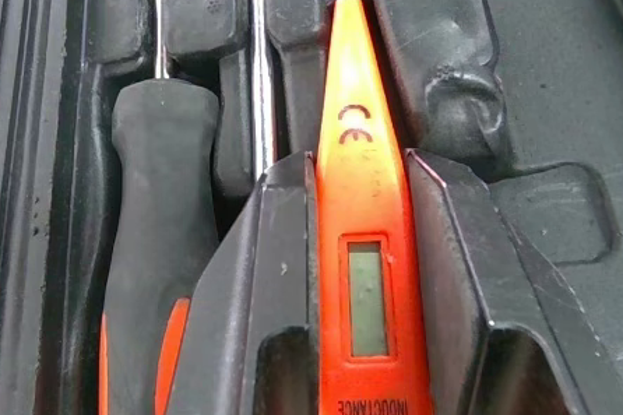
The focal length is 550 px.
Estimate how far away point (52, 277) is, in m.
0.10
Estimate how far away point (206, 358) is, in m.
0.06
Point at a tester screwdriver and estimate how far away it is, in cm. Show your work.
Position in the image: (359, 295)
Edge pixels: (317, 200), (410, 199)
Apparent span = √((410 − 317)² + (200 − 199)²) = 93 px
Physical span ≈ 1.5 cm
Distance from the camera = focal length × physical span ÷ apparent span = 550 × 1.5 ÷ 93 = 8.9 cm
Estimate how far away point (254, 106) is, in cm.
11.0
